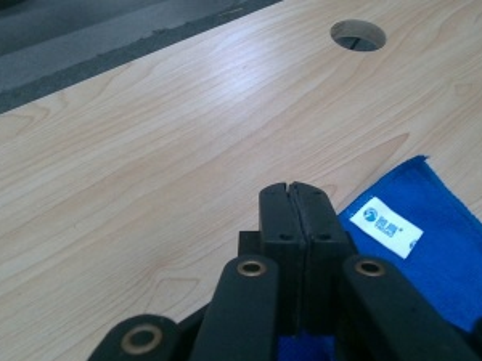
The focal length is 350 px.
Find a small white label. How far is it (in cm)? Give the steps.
Pixel: (375, 219)
Endpoints: (362, 208), (414, 246)
Apparent span = √((414 − 362)² + (246 − 208)²) = 64 px
Real span ≈ 3.4 cm
Depth = focal length × real span ÷ apparent span = 350 × 3.4 ÷ 64 = 18.6 cm
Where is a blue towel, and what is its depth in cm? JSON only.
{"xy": [477, 281], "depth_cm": 18.0}
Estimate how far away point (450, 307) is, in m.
0.172
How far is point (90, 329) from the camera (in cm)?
16.6
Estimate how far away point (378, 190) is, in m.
0.208
